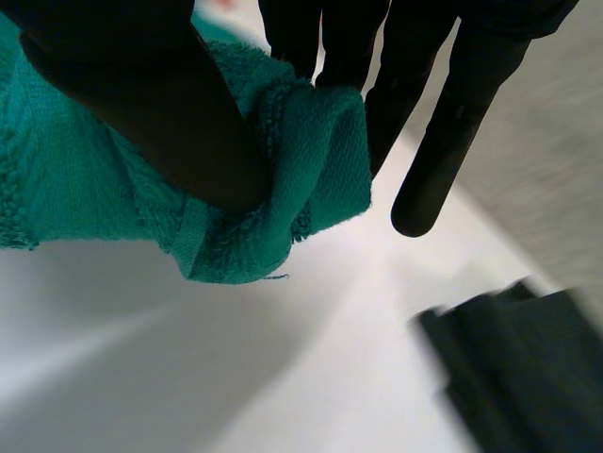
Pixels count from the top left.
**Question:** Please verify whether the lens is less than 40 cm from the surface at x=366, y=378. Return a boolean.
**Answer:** true

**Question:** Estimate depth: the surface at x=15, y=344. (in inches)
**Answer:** 6 in

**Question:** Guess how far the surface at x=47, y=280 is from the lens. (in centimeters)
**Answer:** 18 cm

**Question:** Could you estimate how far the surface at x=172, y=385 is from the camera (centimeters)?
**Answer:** 18 cm

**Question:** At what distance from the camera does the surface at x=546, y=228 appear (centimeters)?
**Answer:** 54 cm

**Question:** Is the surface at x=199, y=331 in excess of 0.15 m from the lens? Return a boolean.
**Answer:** true

